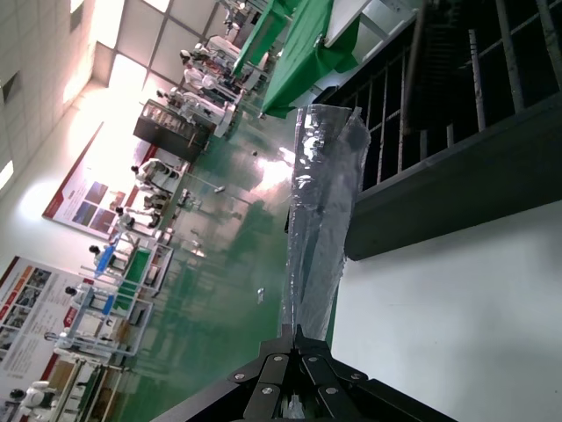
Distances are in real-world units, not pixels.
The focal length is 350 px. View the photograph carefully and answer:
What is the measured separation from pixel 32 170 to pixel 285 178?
19.278 feet

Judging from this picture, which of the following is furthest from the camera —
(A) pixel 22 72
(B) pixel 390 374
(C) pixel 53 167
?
(C) pixel 53 167

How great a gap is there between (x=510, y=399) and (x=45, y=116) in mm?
7802

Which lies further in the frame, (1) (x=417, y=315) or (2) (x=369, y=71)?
(2) (x=369, y=71)

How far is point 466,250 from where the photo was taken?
0.475 metres

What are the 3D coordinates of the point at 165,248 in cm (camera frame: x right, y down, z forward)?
(-212.6, 73.1, 647.2)

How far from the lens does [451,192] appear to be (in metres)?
0.424

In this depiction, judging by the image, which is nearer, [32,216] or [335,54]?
[335,54]

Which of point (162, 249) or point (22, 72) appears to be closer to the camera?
point (22, 72)

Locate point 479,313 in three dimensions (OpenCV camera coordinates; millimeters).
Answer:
(249, 129, 424)

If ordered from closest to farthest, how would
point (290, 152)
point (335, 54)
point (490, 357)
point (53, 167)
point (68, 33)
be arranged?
point (490, 357), point (335, 54), point (290, 152), point (68, 33), point (53, 167)

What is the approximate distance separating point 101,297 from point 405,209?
6406 mm

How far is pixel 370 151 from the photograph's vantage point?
57.6cm

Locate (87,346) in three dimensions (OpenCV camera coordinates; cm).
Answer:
(-317.4, 227.8, 566.1)

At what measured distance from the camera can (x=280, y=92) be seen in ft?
5.876

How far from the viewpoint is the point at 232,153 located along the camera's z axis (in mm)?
5530

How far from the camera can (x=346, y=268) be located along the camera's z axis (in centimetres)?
68.1

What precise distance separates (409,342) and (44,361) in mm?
7312

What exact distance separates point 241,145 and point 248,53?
4.277 feet

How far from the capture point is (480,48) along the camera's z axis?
438 mm

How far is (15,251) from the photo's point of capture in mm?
6140

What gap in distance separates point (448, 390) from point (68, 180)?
305.76 inches

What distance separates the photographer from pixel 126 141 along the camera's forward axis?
288.32 inches
